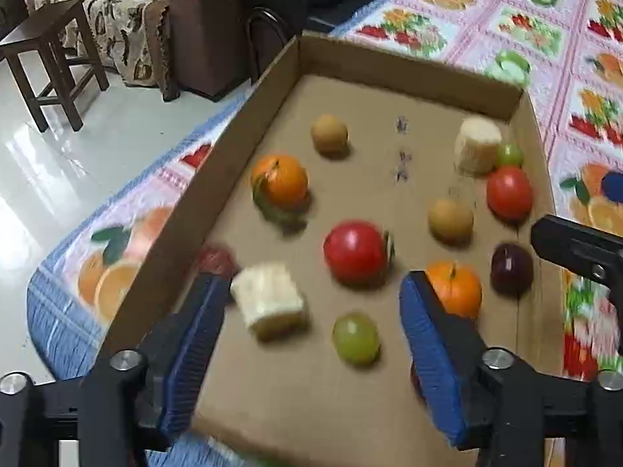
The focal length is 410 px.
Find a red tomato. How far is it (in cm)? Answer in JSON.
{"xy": [358, 253], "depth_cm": 20.4}
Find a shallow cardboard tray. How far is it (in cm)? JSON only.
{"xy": [285, 401], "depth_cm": 17.5}
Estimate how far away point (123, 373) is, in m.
0.069
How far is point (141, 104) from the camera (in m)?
1.640
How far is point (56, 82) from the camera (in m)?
1.377
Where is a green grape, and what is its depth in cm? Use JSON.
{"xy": [354, 336], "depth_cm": 18.1}
